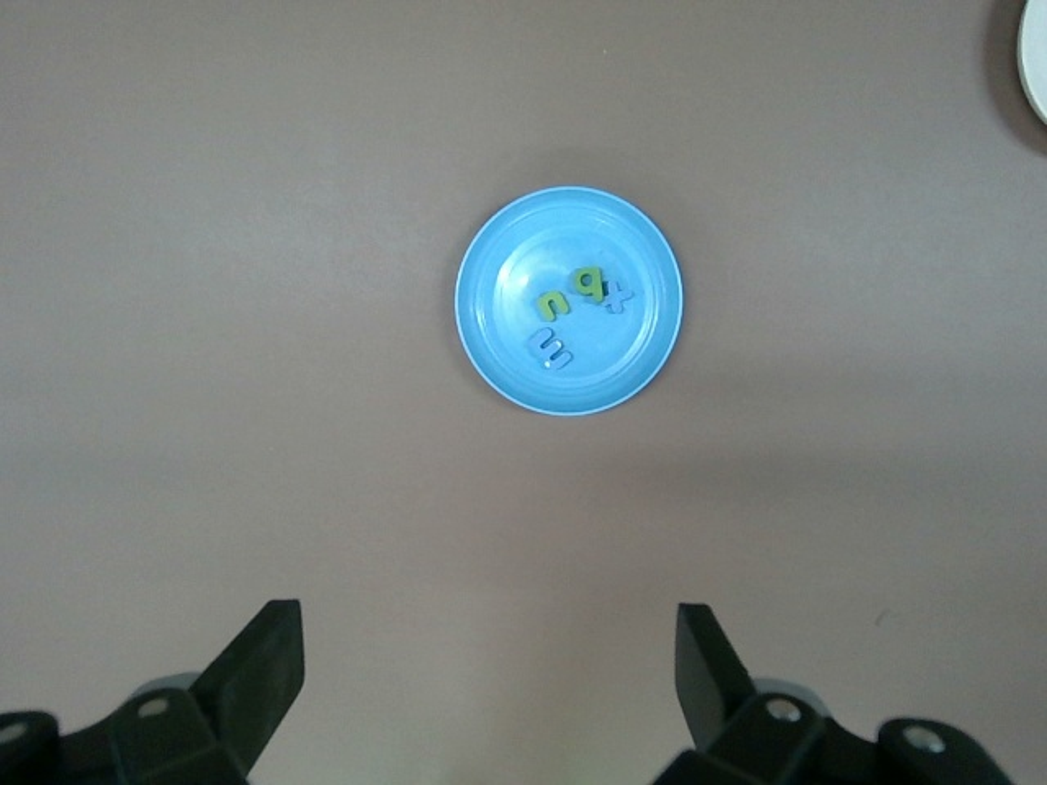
The blue plate less wide than 10 centimetres? Yes or no?
No.
distance camera the blue plate
Round it. Write numbers in words.
Fifty-seven centimetres.
